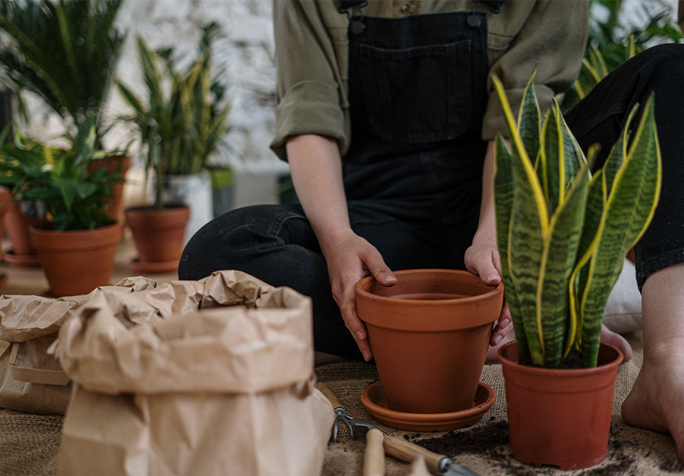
- is the snake plant leaf at (524, 228) thinner than 0.02 metres across
Yes or no?
- No
- Whats the length of the clay pot with plant at (564, 273)
- At its longest, the clay pot with plant at (564, 273) measures roughly 0.382 metres.
- For my lab report, what is the width of the terracotta pot at (429, 336)?
- Width-wise, the terracotta pot at (429, 336) comes in at 0.172 metres.
- Need to know how long the terracotta saucer at (426, 418) is before moving on.
- The estimated length of the terracotta saucer at (426, 418) is 0.147 metres.
